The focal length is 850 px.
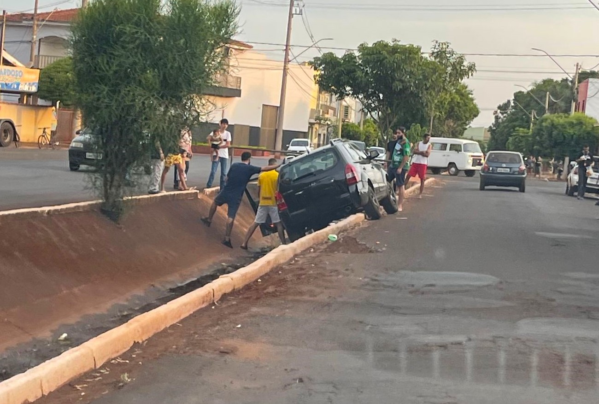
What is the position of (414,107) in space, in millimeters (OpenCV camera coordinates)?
(4724, -3897, 35250)

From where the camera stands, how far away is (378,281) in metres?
10.2

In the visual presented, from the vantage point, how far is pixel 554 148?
174ft

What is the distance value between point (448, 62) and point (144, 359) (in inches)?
1531

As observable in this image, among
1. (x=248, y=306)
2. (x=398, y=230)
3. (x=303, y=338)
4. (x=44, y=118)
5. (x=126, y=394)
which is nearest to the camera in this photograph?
(x=126, y=394)

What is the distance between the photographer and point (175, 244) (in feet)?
49.5

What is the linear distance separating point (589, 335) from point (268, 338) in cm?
281

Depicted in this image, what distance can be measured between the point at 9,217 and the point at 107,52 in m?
2.83

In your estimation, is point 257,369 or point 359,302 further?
point 359,302

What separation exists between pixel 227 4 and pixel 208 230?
5.37 m

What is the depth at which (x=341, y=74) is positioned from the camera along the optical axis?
35531 millimetres

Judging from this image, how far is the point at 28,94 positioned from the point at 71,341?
124ft

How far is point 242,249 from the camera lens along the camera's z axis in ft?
55.1

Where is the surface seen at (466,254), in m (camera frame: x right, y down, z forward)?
(2.42, 0.77, 12.35)

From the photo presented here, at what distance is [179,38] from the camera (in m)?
12.4

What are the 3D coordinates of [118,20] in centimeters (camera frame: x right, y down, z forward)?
(-257, -258, 1213)

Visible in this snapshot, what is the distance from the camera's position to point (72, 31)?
12.4 m

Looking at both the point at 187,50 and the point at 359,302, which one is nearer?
the point at 359,302

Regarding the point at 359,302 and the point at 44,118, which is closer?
the point at 359,302

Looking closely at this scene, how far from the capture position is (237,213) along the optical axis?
19.9 metres

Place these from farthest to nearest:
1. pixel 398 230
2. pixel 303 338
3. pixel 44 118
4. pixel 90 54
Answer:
1. pixel 44 118
2. pixel 398 230
3. pixel 90 54
4. pixel 303 338

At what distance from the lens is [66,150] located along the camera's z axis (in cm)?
3956

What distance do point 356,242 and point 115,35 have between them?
4.82m
